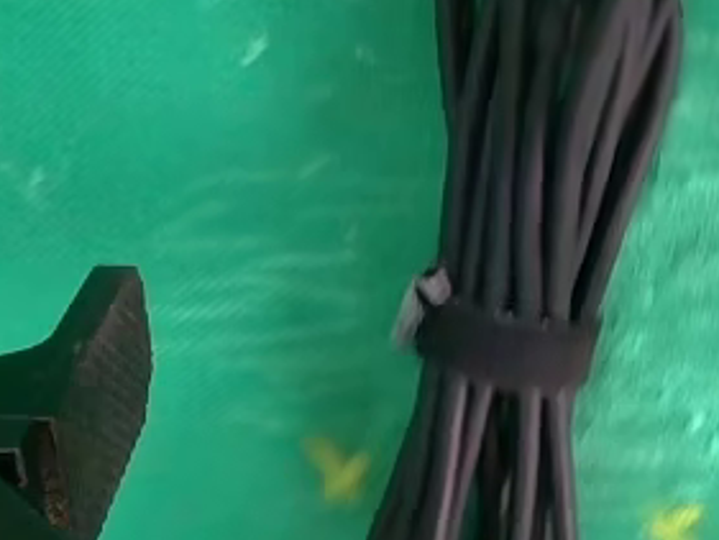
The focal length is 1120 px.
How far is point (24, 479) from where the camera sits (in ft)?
0.38

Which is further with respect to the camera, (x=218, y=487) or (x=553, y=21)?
(x=218, y=487)

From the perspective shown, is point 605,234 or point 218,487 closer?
point 605,234

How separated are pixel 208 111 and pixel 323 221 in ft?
0.09

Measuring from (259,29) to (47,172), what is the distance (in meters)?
0.05

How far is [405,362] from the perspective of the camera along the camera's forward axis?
21.0 cm

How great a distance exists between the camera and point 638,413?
20.5cm

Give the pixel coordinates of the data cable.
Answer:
(518, 300)

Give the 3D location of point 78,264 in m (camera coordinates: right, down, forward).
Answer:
(-0.053, -0.001, 0.215)

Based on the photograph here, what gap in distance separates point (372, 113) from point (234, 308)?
4.6cm

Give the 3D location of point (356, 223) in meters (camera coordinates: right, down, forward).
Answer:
(0.000, -0.008, 0.203)

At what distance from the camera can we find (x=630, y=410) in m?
0.20

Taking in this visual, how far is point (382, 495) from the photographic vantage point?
198 mm

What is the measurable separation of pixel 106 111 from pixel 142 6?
2.0 cm

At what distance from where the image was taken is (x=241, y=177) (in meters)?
0.20

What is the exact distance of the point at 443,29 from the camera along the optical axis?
0.585 ft

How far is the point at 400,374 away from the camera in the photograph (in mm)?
211
